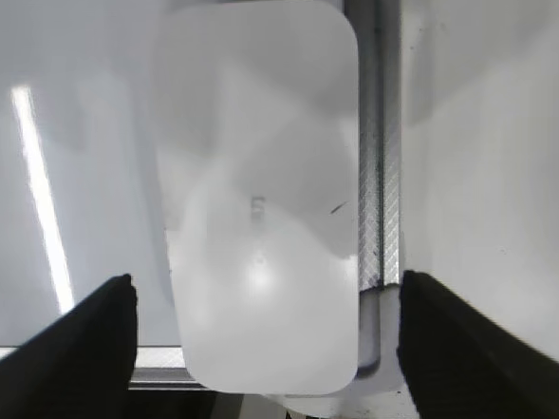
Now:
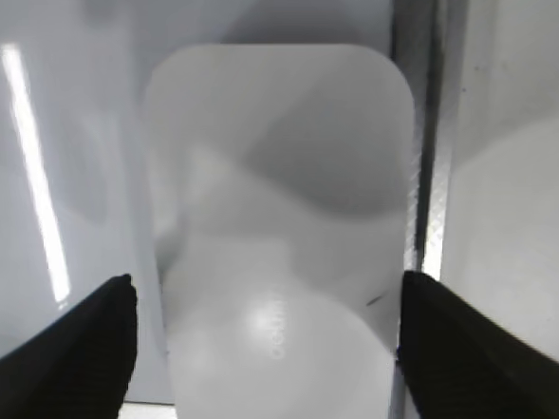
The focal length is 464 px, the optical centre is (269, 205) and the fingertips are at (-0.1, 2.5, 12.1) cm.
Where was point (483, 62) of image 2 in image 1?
[425, 23]
